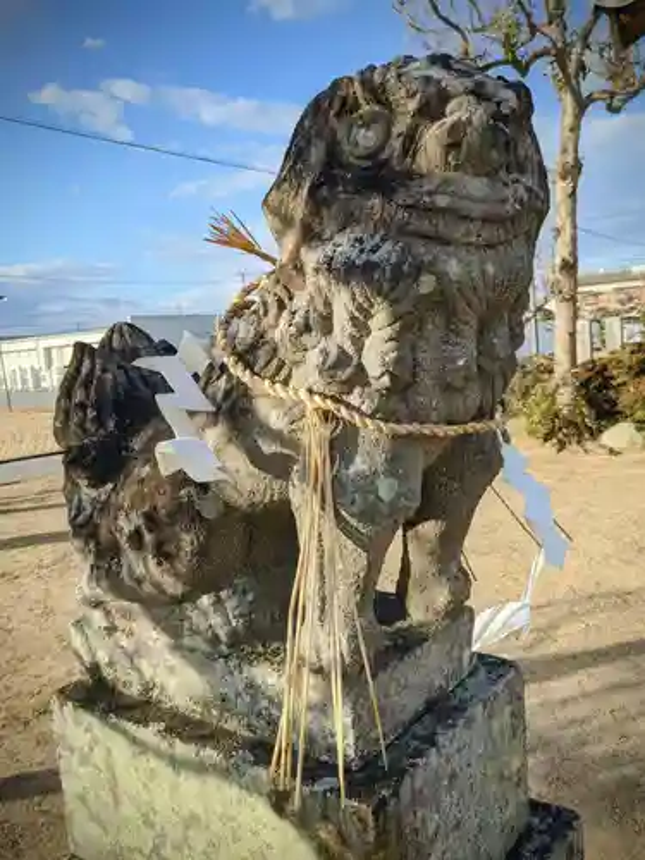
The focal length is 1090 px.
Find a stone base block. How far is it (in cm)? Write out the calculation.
Pixel: (258, 675)
Edge pixels: (79, 657), (454, 685)
Size in the image = √((454 − 79)² + (685 − 657)²) = 376 px
True size ≈ 46.1 cm
Distance from the camera = focal length × true size ÷ size in the image = 1090 × 46.1 ÷ 376 = 133.6 cm
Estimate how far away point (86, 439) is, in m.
1.34
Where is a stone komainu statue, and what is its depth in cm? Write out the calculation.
Pixel: (344, 329)
Edge pixels: (138, 695), (504, 81)
Size in the image = √((504 − 138)² + (695 − 81)²) = 715 px
True size ≈ 76.3 cm
Distance from the camera = focal length × true size ÷ size in the image = 1090 × 76.3 ÷ 715 = 116.3 cm
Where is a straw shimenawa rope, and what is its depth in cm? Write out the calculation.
Pixel: (312, 535)
Edge pixels: (234, 215), (343, 798)
Size in the image = √((343 − 234)² + (798 − 215)²) = 593 px
True size ≈ 62.7 cm
Distance from the camera = focal length × true size ÷ size in the image = 1090 × 62.7 ÷ 593 = 115.2 cm
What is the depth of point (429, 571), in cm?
135.6
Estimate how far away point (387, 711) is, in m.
1.25
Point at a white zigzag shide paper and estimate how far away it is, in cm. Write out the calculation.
Pixel: (546, 556)
Edge pixels: (504, 637), (527, 460)
Size in the image = √((527 − 504)² + (637 − 460)²) = 178 px
True size ≈ 22.6 cm
Distance from the camera = focal length × true size ÷ size in the image = 1090 × 22.6 ÷ 178 = 138.4 cm
